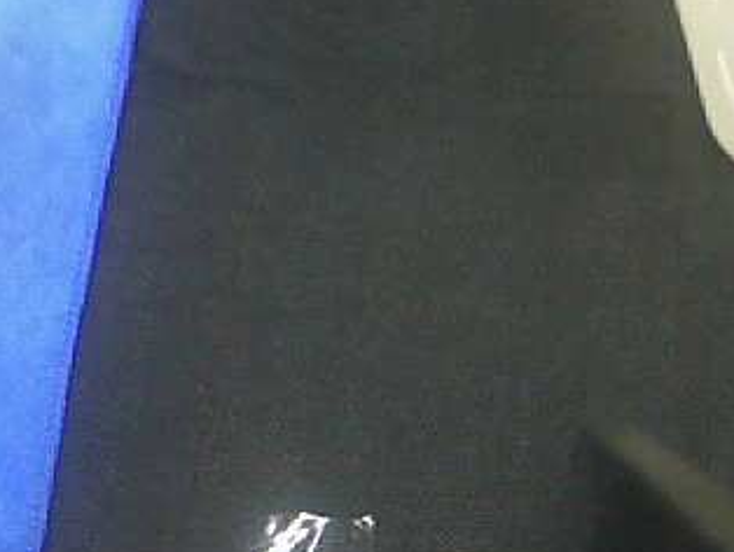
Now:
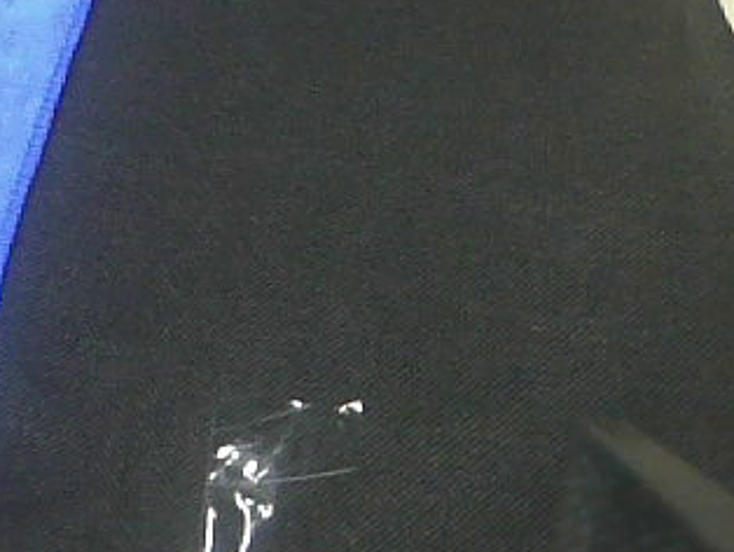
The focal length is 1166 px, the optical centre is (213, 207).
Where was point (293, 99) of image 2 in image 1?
[309, 212]
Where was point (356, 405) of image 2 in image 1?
[368, 518]
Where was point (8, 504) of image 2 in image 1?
out of view
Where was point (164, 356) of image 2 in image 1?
[206, 474]
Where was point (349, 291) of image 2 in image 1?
[361, 408]
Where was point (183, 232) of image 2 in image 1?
[216, 353]
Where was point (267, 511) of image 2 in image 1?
out of view
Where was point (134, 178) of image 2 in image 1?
[171, 299]
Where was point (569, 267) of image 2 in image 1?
[552, 381]
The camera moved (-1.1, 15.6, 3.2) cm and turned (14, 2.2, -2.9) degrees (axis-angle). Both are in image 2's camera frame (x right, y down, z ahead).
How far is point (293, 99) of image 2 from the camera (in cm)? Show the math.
Match in image 1: (309, 212)
Lens distortion: small
Without the rotation = (309, 212) rotated by (-14, -2.2, 2.9) degrees = (258, 507)
Shift in y = 507 − 99 = 408 px
Pixels from centre = 507 − 207 = 300 px
Depth = (focal length × move down − pixels from centre × move ahead) ÷ shift = (1166 × 15.6 − 300 × 3.2) ÷ 408 = (18189.6 − 960) ÷ 408 = 17229.6 ÷ 408 = 42.2 cm
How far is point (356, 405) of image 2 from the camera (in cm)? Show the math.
Match in image 1: (368, 518)
Lens distortion: small
Without the rotation = (368, 518) rotated by (-14, -2.2, 2.9) degrees = (311, 857)
Shift in y = 857 − 405 = 452 px
Pixels from centre = 857 − 207 = 650 px
Depth = (focal length × move down − pixels from centre × move ahead) ÷ shift = (1166 × 15.6 − 650 × 3.2) ÷ 452 = (18189.6 − 2080) ÷ 452 = 16109.6 ÷ 452 = 35.6 cm
